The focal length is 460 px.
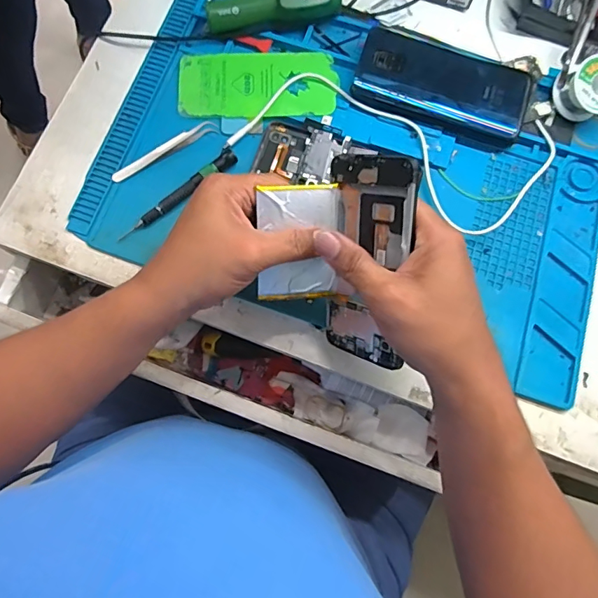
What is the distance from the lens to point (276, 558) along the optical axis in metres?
0.27

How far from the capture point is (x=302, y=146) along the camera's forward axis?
444 millimetres

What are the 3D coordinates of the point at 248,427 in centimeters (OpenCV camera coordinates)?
(-5.3, 12.9, 47.2)

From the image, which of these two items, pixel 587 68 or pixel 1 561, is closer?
pixel 1 561

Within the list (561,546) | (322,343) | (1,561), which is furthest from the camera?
(322,343)

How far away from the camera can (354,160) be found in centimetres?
33.0

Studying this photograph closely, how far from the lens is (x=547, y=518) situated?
300 millimetres

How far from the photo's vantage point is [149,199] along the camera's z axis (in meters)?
0.41

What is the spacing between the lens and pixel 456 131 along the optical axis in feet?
1.50

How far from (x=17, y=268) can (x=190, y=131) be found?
0.712ft

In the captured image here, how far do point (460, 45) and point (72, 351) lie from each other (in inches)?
19.29

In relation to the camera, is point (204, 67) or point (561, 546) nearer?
point (561, 546)

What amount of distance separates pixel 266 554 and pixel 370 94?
1.310 feet

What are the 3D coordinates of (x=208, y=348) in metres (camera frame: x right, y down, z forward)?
(-0.097, 0.051, 0.482)

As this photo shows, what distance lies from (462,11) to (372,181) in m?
0.32

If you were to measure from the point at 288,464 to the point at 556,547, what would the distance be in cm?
20.8

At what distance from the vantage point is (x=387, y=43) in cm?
44.8

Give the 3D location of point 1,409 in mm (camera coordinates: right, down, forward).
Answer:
(-206, 76, 306)

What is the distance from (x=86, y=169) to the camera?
16.82 inches

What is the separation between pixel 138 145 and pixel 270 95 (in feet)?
0.46

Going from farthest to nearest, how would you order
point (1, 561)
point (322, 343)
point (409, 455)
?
point (409, 455), point (322, 343), point (1, 561)

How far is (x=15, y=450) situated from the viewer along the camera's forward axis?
33.4 cm

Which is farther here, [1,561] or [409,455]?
[409,455]
